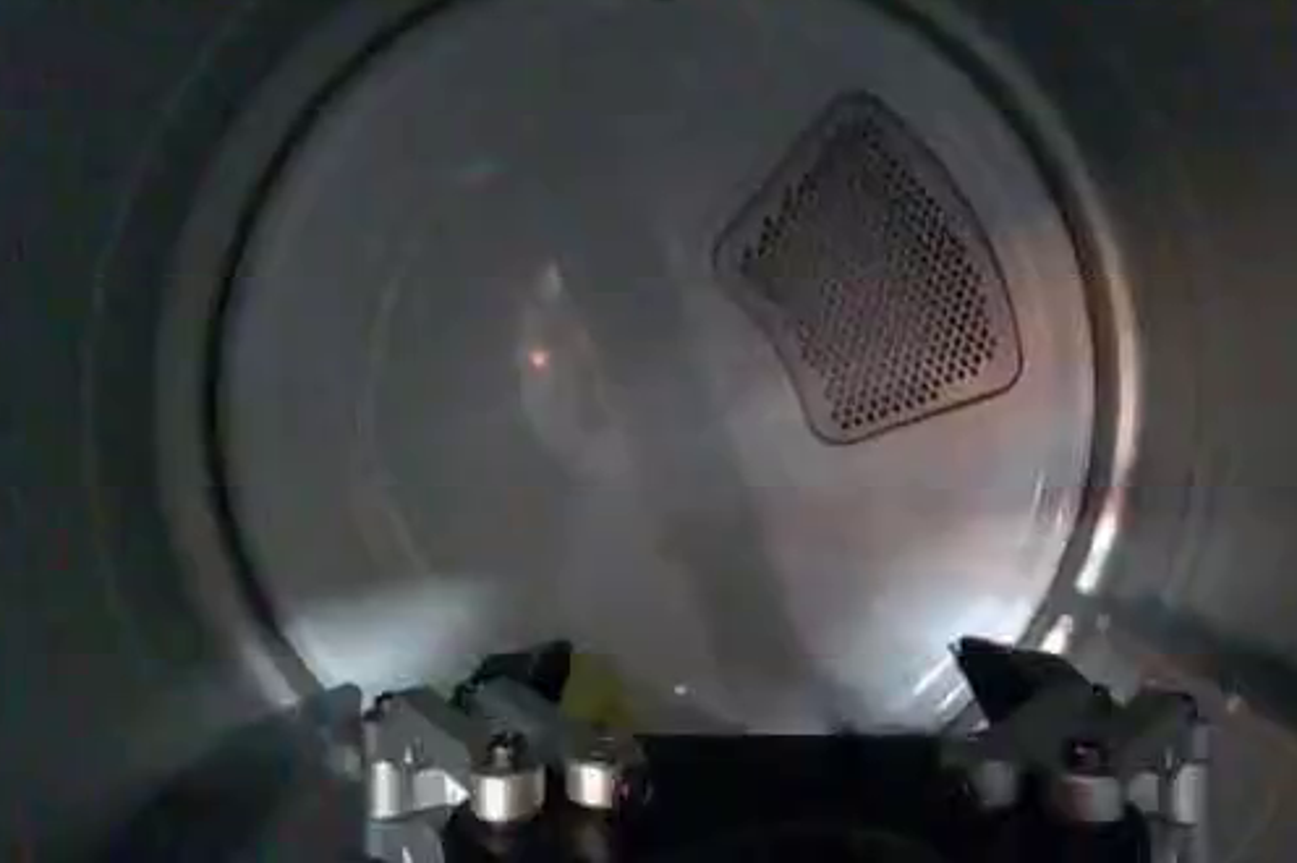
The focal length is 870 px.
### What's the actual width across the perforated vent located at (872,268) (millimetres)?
173

